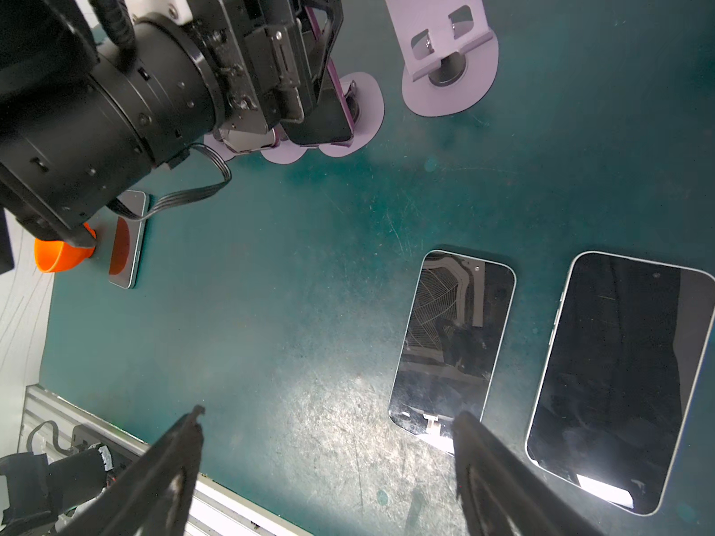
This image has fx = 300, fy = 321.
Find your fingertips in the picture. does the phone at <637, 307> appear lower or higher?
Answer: In the picture, the phone at <637, 307> appears higher than the fingertips.
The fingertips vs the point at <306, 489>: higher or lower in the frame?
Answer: In the frame, the fingertips appear higher than the point at <306, 489>.
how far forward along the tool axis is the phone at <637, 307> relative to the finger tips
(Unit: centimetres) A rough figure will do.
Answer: 10cm ahead.
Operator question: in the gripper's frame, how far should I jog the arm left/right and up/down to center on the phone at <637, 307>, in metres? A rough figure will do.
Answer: Shift 0.20m to the right and 0.03m down.
